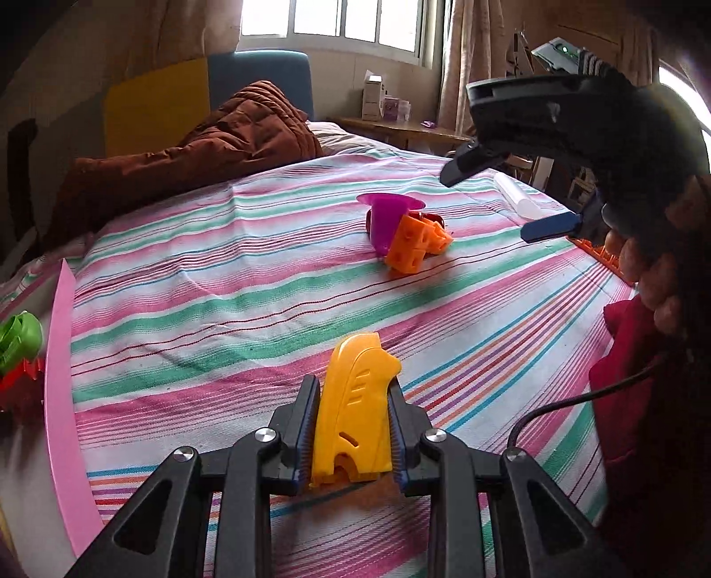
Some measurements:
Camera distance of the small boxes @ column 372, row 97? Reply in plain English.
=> The depth is 34.4 inches.
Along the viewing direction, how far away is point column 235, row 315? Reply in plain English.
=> I'd say 6.2 inches.
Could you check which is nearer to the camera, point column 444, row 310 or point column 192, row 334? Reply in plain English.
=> Point column 192, row 334, by the look of it.
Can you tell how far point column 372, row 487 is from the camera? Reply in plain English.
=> It's 3.6 inches away.
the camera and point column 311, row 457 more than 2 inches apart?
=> Yes
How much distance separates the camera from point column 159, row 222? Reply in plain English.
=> Approximately 9.9 inches.
